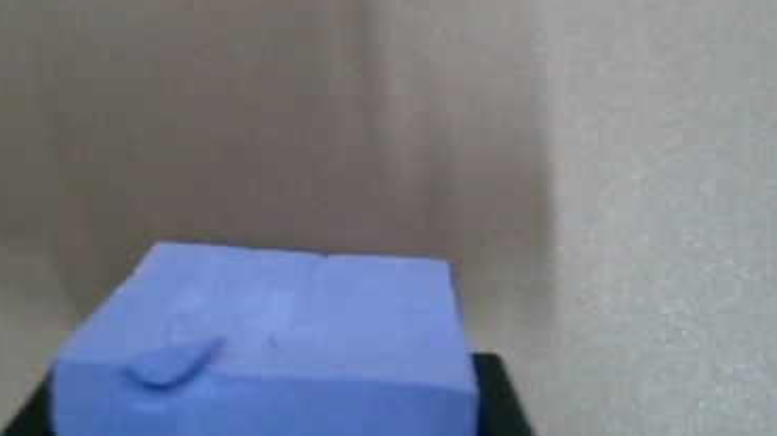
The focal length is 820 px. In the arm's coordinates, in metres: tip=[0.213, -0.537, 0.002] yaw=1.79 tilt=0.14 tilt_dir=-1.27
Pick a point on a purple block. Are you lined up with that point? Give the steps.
Purple block: at (266, 411)
Spot straight below the gripper: (292, 391)
Error right in the picture ≈ 0.009 m, after correcting for the viewing angle (in raw pixels, the point is left of the landing spot)
Error up in the picture ≈ 0.027 m, after correcting for the viewing angle (in raw pixels, the point is below the landing spot)
Picture right, in the arm's axes = (cos(yaw), sin(yaw)) = (cos(1.79), sin(1.79)) = (-0.217, 0.976)
Picture up, in the arm's axes = (-sin(yaw), cos(yaw)) = (-0.976, -0.217)
Move = error right · picture right + error up · picture up = 0.009 · (-0.217, 0.976) + 0.027 · (-0.976, -0.217) = (-0.028, 0.003) m
Target = tip + move = (0.213, -0.537) + (-0.028, 0.003) = (0.185, -0.534) m
Length of the move = √((-0.028)² + 0.003²) = 0.028 m
Lined up (within 0.02 m)? 0.028 ≥ 0.02, so no
